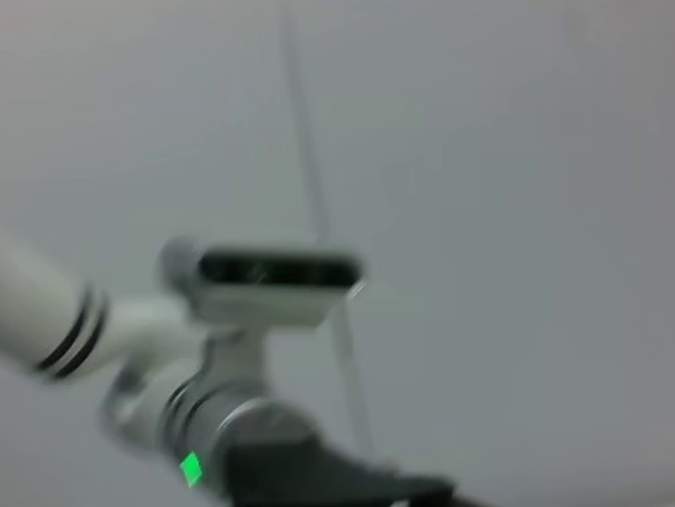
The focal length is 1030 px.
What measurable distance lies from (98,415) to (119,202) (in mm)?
171

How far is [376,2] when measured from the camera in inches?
34.09

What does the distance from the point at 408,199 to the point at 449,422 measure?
0.631 ft

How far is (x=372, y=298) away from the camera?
86.6 cm

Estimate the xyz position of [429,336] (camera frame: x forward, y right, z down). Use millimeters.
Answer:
(874, 78, 70)

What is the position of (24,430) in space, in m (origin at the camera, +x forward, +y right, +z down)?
(0.818, -0.248, 0.141)

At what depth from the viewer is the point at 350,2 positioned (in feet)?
2.828

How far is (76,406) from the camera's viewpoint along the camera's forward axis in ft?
2.705

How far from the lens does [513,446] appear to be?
88.7 cm

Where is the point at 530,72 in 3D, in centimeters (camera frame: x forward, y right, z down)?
(89.0, 16.3, -15.3)

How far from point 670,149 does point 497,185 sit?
158 mm

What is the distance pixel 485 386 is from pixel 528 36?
0.299 meters

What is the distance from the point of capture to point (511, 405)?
88.7 centimetres

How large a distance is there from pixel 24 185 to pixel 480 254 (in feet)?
1.234

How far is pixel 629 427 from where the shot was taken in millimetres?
906

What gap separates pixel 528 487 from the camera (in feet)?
2.920

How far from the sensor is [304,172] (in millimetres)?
855

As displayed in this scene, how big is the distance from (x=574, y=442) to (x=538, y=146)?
25.8 centimetres

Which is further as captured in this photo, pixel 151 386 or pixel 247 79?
pixel 247 79

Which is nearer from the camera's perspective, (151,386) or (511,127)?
(151,386)

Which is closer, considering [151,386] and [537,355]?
[151,386]
